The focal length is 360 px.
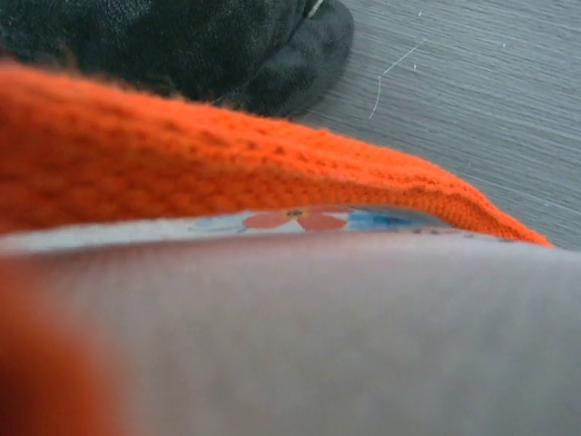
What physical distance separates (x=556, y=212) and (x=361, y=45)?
6.53 inches

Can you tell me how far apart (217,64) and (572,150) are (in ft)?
0.73

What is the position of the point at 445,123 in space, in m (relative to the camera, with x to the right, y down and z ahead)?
(0.104, -0.065, 0.232)

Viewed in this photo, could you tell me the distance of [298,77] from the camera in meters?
0.19

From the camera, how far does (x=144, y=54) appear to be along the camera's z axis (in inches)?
6.19

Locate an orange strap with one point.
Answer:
[228,173]

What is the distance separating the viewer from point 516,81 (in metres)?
0.23

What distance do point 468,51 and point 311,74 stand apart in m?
0.11

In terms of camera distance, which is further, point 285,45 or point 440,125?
point 440,125

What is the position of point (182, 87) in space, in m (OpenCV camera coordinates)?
(-0.049, -0.064, 0.168)

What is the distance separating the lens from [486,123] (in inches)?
9.01

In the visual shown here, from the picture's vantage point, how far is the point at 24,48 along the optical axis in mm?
156

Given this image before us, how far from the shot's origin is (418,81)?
23.2 centimetres

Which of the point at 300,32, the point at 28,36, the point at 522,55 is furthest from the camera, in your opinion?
the point at 522,55

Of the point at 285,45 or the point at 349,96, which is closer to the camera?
the point at 285,45

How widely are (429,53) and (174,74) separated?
16.6cm

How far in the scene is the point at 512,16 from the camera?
223 millimetres

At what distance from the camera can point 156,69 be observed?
6.37 inches
